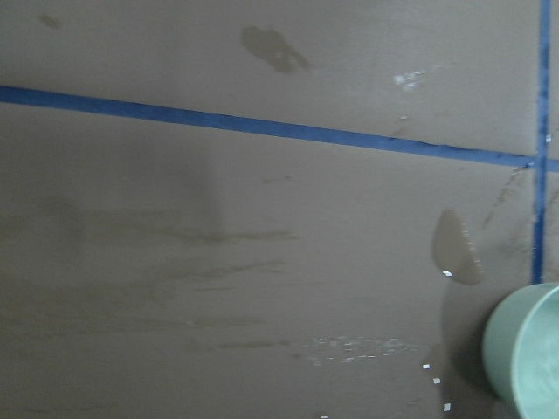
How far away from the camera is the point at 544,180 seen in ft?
1.04

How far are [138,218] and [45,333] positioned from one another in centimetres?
8.9

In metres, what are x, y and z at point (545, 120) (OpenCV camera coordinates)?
(0.210, -0.073, 0.320)

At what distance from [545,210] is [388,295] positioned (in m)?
0.15

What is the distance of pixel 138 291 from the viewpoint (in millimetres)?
259

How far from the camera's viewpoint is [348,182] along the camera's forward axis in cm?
28.8

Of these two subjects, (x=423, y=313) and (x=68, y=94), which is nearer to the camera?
(x=68, y=94)

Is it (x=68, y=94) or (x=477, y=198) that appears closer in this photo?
(x=68, y=94)

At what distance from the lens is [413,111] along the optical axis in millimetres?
298

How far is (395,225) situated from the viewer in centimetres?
29.3

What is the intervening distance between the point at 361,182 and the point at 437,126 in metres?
0.07

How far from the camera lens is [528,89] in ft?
1.04

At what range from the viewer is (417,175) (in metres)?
0.30

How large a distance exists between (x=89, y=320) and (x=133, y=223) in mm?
66

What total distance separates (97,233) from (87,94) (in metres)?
0.09

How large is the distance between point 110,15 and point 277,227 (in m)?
0.17

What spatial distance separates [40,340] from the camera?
24.8 cm

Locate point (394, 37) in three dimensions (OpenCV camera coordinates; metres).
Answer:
(0.084, -0.128, 0.296)

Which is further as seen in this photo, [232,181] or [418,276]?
[418,276]

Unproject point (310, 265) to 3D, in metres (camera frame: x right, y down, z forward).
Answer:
(0.021, 0.037, 0.281)

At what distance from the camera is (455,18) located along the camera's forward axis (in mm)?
306
